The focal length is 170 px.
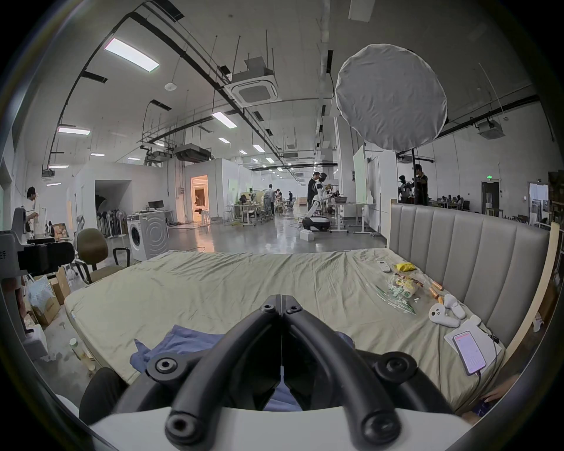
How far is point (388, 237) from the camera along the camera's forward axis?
3.619 ft

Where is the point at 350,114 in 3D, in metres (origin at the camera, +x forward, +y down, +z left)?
(1.046, -0.871, -0.529)

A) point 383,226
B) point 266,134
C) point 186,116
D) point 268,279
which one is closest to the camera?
point 268,279

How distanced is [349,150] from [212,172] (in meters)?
5.92

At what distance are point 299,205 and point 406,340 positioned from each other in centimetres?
693.2

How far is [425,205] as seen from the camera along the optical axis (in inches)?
115.99

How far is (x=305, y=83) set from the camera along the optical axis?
4409mm

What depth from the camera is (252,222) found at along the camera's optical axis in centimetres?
598.8

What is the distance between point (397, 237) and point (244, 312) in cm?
103.9

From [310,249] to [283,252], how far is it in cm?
48.0

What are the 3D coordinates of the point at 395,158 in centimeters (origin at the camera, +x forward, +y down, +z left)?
(213.2, -108.4, -181.6)

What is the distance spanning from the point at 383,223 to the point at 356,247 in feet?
3.02

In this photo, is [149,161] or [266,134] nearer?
[149,161]

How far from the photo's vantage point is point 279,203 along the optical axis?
7146 millimetres

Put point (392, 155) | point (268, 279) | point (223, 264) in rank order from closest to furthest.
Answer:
point (268, 279) < point (223, 264) < point (392, 155)

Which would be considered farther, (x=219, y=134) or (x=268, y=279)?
(x=219, y=134)

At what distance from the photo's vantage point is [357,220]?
4.77 m

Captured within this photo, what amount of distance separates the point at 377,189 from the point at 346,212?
206.5cm

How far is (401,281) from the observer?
21.71 inches

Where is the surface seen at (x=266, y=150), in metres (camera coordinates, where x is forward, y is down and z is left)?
(7.472, -3.597, 0.753)

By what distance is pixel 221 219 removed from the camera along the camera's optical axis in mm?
7100

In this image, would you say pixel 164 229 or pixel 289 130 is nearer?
pixel 164 229

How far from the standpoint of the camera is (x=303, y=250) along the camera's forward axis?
2.77m
